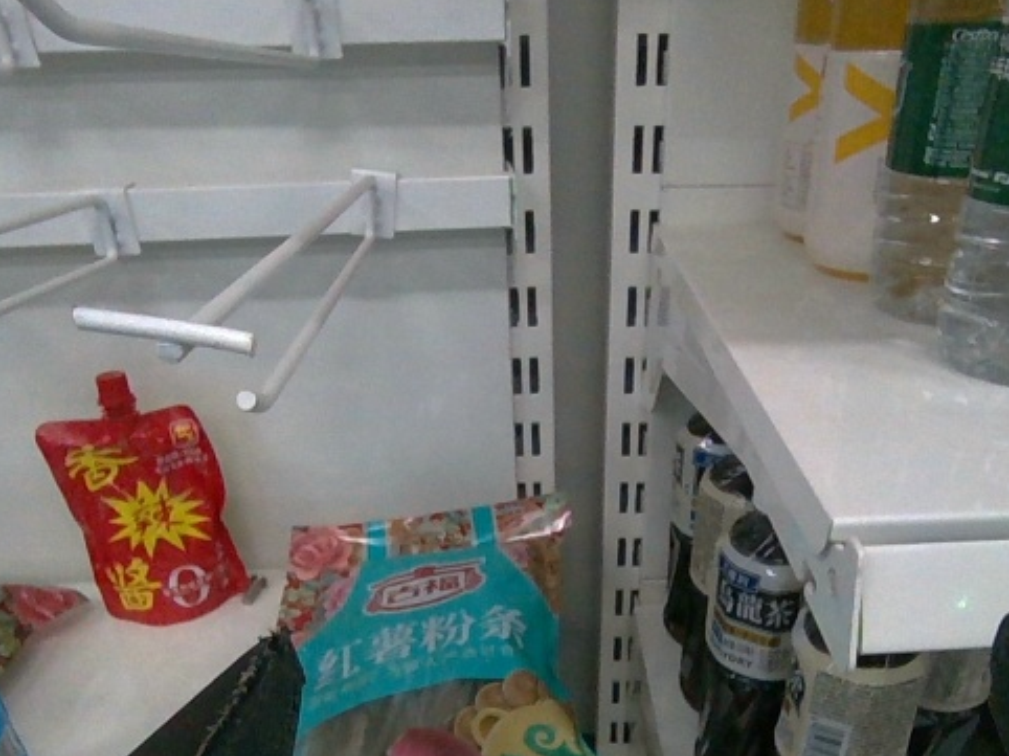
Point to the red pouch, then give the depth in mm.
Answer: (151, 512), 539 mm
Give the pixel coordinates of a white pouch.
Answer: This photo doesn't show any white pouch.
